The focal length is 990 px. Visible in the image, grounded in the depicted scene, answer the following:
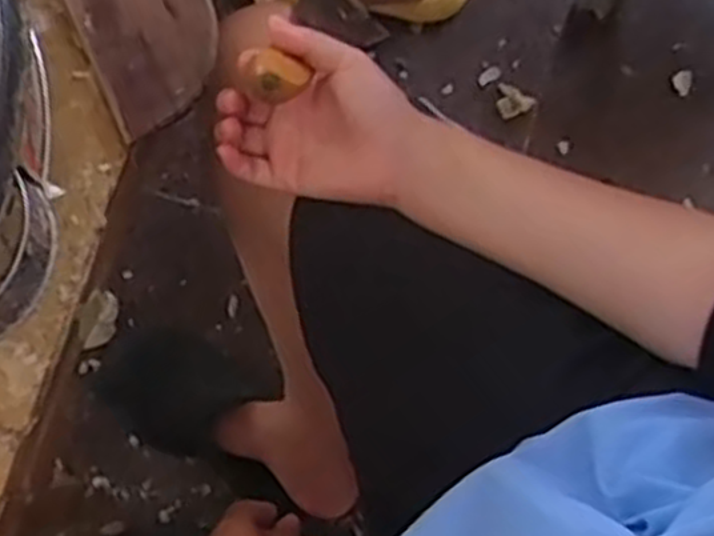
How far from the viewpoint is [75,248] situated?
1.793ft

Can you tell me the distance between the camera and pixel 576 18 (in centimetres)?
112.2

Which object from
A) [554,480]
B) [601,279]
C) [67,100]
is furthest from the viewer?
[67,100]

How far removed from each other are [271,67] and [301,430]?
41.2 centimetres

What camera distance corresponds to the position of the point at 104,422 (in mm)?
940

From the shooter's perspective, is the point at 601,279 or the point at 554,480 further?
the point at 601,279

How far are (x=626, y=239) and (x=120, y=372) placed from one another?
599 millimetres

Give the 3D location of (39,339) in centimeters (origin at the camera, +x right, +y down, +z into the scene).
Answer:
(-17.6, 4.0, 53.3)

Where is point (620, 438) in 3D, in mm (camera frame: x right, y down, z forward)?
(113, 74, 449)

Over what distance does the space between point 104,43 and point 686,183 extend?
76.1cm

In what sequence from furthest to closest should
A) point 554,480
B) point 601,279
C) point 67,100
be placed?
point 67,100
point 601,279
point 554,480

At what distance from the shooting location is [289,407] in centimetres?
83.6

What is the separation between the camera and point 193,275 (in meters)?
0.998

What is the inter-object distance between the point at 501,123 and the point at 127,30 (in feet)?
1.934

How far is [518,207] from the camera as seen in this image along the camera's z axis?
0.505 m

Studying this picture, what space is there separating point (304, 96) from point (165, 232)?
469mm

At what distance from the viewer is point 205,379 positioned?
37.63 inches

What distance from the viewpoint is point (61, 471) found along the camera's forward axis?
93.1cm

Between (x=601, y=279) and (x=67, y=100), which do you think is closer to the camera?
(x=601, y=279)

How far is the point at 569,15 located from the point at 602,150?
15.9 cm

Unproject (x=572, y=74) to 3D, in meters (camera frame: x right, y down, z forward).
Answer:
(0.226, -0.206, 1.094)

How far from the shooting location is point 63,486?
926 millimetres
